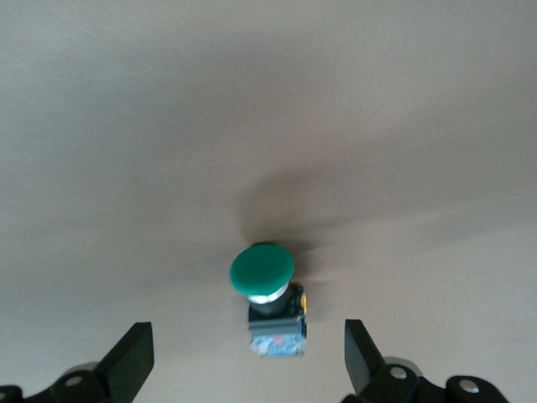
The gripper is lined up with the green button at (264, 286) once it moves 7 mm right and 14 mm up.
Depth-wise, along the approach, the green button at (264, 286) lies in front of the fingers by 22 mm.
